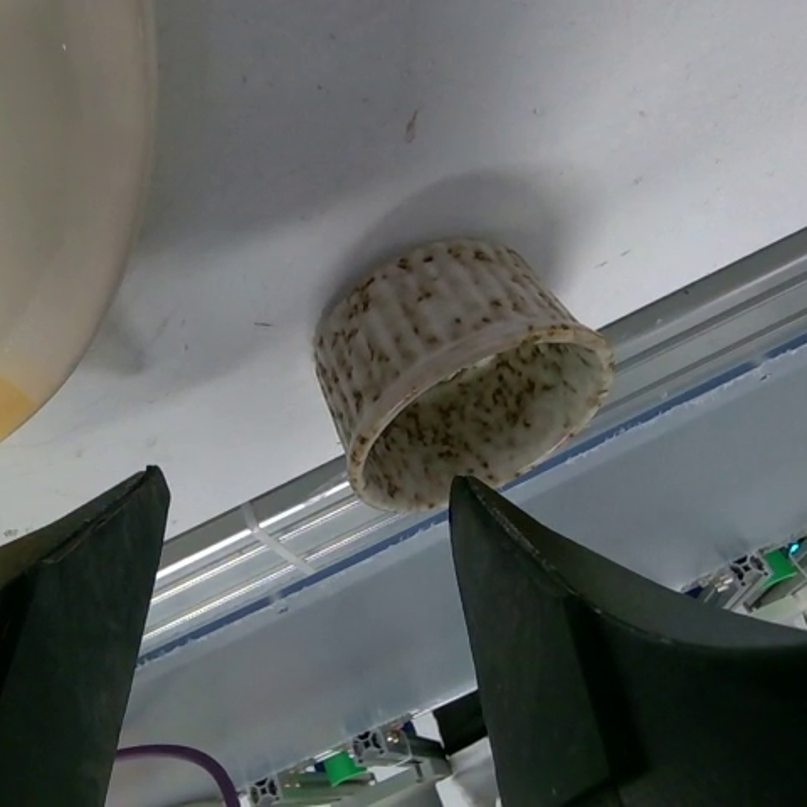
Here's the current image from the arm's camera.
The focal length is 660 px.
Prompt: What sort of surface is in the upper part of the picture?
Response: A white, slightly dirty tabletop

Prompt: Quick check: fingertips to the rail @ 738,303, along the approach axis, how far?
Response: Along the gripper's pointing direction, the rail @ 738,303 lies ahead of the fingertips by 10.2 cm.

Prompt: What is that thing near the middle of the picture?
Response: It's a small ribbed cup, like a ramekin, with brown speckles.

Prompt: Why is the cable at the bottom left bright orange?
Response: The cable at the bottom left is actually purple, not orange.

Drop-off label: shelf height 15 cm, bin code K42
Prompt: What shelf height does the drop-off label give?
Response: 15 cm

Prompt: Where does the rail @ 738,303 sit laterally compared with the fingertips?
Response: Relative to the jaws, the side-to-side position of the rail @ 738,303 is 15.3 cm right.

Prompt: left or right of the jaws: the tiny fleck @ 412,123
Response: To line up with the tiny fleck @ 412,123, the gripper must shift right.

